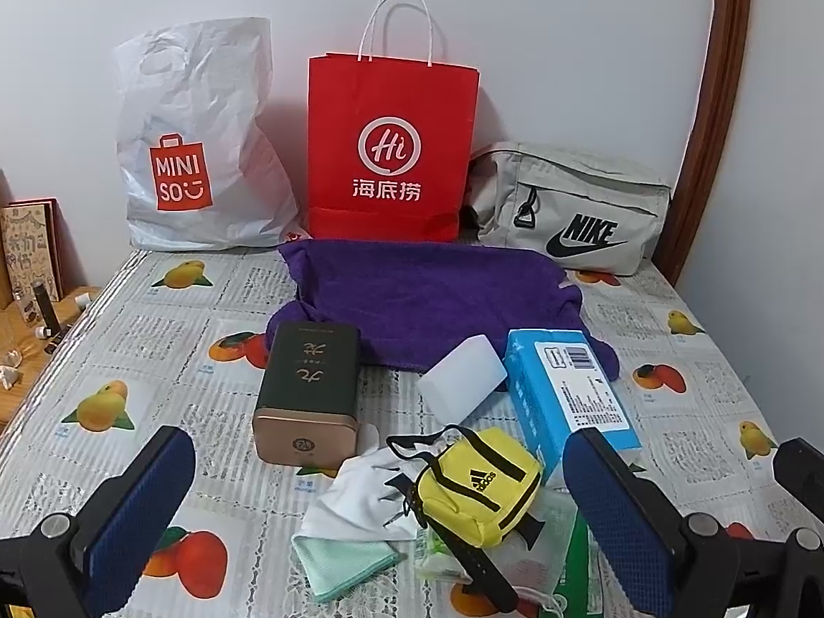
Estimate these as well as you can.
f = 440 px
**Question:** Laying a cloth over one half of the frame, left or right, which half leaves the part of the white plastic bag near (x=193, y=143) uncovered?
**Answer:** right

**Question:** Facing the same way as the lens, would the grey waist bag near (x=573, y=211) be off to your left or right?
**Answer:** right

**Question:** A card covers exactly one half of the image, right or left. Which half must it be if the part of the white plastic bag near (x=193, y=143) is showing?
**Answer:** right

